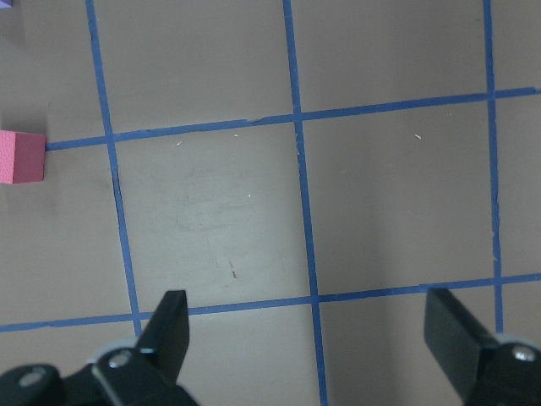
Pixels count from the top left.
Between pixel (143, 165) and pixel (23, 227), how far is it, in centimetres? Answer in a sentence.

Going straight from pixel (23, 227) to pixel (143, 165) covers 18.3 centimetres.

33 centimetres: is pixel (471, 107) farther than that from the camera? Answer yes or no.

yes

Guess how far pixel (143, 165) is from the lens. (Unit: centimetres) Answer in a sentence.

From the viewpoint of this photo, pixel (143, 165) is 50.8 centimetres away.

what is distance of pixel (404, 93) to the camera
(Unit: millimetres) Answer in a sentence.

In camera coordinates, pixel (404, 93) has a depth of 492 millimetres.

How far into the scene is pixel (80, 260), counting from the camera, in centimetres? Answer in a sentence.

The range from the camera to pixel (80, 260) is 52.5 centimetres.

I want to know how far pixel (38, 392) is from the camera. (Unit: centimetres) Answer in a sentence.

The distance between the lens and pixel (38, 392) is 8.7 centimetres.

